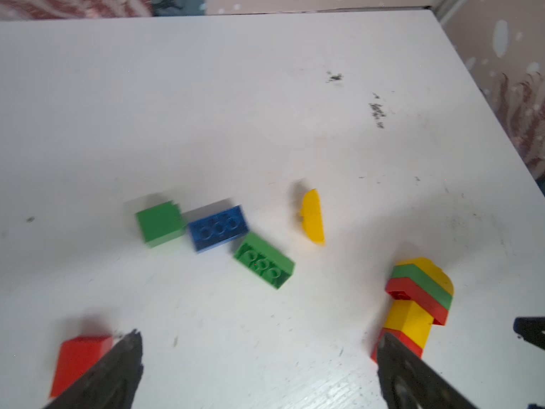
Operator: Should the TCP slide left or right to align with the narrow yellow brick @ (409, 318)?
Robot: right
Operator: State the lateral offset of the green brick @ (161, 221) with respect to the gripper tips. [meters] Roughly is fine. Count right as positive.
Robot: -0.10
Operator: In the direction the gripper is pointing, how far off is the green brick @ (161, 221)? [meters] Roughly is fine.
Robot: 0.15
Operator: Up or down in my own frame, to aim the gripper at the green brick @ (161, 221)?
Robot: down
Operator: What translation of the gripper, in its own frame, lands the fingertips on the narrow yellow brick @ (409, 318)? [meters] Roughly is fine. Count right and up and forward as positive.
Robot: [0.18, -0.15, 0.13]
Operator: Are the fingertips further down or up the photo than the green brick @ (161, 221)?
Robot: down
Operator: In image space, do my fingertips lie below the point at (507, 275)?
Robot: yes
